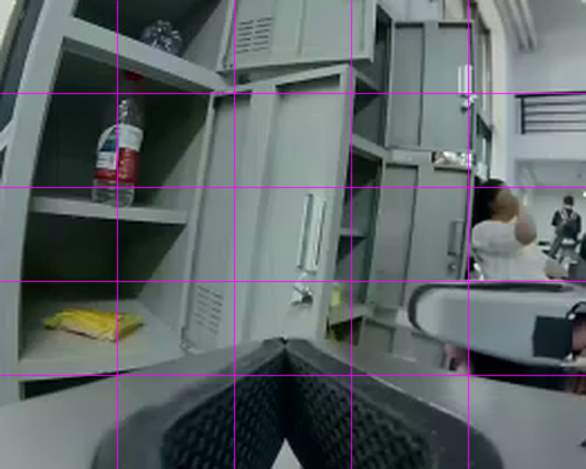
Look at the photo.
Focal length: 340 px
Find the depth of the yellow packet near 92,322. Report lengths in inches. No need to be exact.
19 inches
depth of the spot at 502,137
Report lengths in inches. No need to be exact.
184 inches
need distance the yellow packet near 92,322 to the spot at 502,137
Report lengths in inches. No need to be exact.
227 inches
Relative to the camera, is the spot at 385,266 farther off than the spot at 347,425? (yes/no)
yes
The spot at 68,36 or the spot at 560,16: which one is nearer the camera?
the spot at 68,36
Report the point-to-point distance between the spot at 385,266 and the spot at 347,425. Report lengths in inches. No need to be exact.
38 inches
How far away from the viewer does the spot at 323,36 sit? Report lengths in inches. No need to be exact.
17 inches
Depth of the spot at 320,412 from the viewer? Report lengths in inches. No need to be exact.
4 inches
